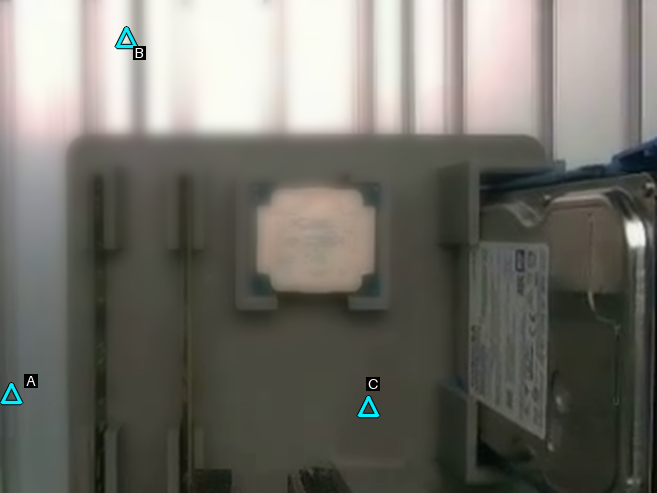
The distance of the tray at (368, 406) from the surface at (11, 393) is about 6.2 inches.
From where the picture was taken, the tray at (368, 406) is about 13.6 inches away.
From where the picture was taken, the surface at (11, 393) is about 13.1 inches away.
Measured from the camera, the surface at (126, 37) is 13.3 inches away.
